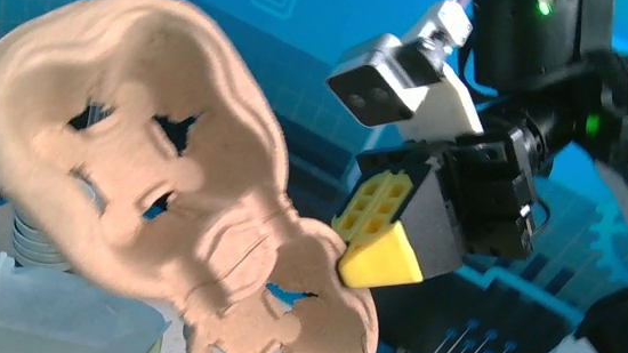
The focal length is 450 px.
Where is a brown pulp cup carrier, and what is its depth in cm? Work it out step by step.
Position in the image: (143, 54)
Opposite edges: (108, 291), (281, 134)
Size in pixels = sqrt((281 - 108)**2 + (291 - 134)**2) = 234 px
Real size ~ 9.7 cm
Depth = focal length * real size / size in pixels = 450 * 9.7 / 234 = 18.7 cm
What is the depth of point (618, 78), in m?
0.258
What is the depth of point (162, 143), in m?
0.203
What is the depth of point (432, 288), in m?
0.792
